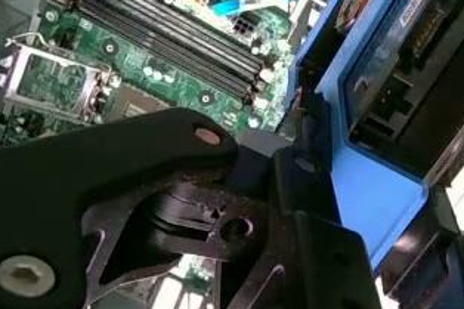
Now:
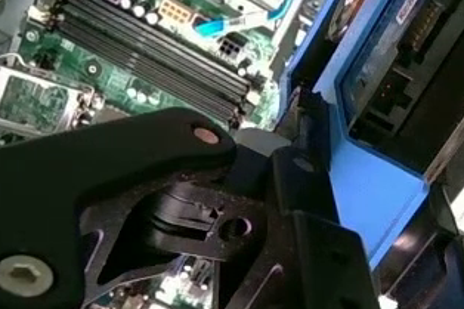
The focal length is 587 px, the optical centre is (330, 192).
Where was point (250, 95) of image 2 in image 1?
[263, 73]
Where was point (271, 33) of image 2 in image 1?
[283, 12]
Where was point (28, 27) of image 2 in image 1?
[48, 7]
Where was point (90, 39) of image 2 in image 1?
[108, 18]
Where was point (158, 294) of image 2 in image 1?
[172, 268]
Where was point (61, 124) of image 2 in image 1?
[79, 103]
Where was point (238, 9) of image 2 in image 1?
out of view
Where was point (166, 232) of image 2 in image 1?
on the gripper
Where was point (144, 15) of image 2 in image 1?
out of view
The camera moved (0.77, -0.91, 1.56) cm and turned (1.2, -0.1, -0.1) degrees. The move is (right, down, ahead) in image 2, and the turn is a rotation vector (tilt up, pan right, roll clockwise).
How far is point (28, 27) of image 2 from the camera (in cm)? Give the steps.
Match in image 1: (48, 7)
Lens distortion: small
With the camera's turn undone = (48, 7) rotated by (-1.2, 0.1, 0.1) degrees = (51, 20)
Shift in x = 51 - 28 = 23 px
Pixels from centre = 51 - 330 = -279 px
Depth = (focal length * move right - pixels from centre * move ahead) / shift = (587 * 0.77 - (-279) * 1.56) / 23 = (451.99 - (-435.24)) / 23 = 887.23 / 23 = 38.6 cm
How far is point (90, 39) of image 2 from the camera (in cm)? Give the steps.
Match in image 1: (108, 18)
Lens distortion: small
With the camera's turn undone = (108, 18) rotated by (-1.2, 0.1, 0.1) degrees = (111, 31)
Shift in x = 111 - 90 = 21 px
Pixels from centre = 111 - 330 = -219 px
Depth = (focal length * move right - pixels from centre * move ahead) / shift = (587 * 0.77 - (-219) * 1.56) / 21 = (451.99 - (-341.64)) / 21 = 793.63 / 21 = 37.8 cm
